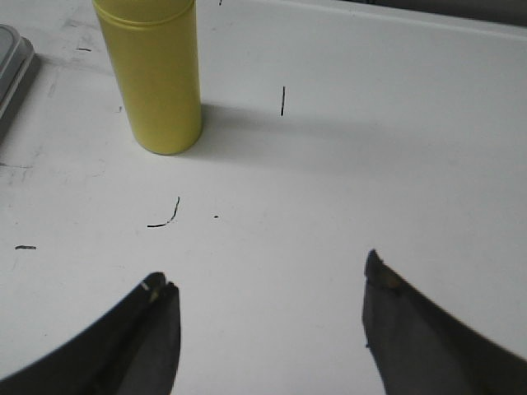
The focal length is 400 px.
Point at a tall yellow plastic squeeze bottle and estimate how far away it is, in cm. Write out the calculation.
Pixel: (150, 73)
Edges: (116, 78), (198, 74)
Apparent size = √((198 − 116)² + (78 − 74)²) = 82 px
Real size ≈ 5.9 cm
Depth = focal length × real size ÷ apparent size = 400 × 5.9 ÷ 82 = 28.8 cm
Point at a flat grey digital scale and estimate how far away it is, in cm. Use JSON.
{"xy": [12, 70], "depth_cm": 36.0}
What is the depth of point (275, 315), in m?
0.308
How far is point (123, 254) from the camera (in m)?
0.319
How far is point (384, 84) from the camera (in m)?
0.436
